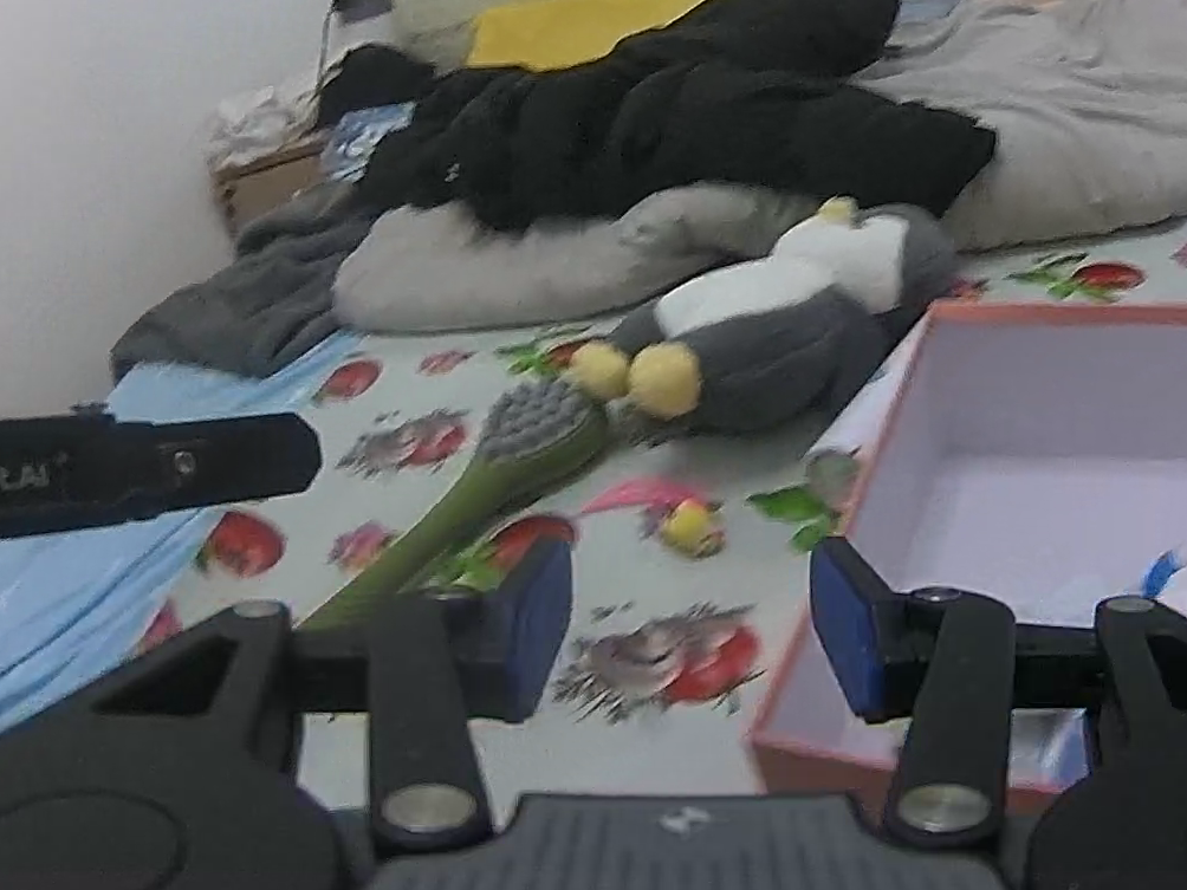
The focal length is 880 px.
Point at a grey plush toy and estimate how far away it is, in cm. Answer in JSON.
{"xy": [757, 343], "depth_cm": 59.0}
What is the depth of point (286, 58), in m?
2.025
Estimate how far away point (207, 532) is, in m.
0.669
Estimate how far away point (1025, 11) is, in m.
1.185
